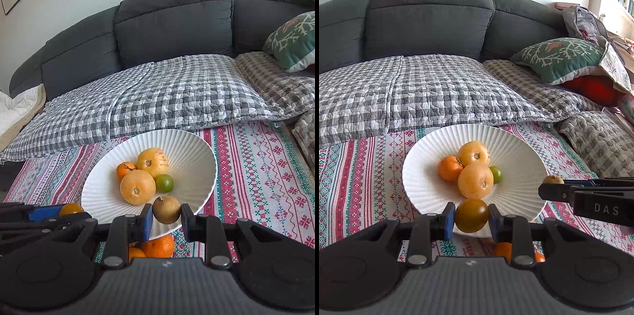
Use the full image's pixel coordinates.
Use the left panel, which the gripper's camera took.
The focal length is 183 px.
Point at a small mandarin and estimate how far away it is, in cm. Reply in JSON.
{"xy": [125, 168], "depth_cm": 28.1}
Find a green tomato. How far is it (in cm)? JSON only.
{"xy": [164, 183], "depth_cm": 26.2}
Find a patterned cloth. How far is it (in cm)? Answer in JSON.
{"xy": [265, 171], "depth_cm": 25.3}
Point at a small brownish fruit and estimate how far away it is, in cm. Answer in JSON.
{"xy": [167, 209], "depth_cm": 13.3}
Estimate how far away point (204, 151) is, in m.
0.268
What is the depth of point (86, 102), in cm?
53.8
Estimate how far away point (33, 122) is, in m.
0.754
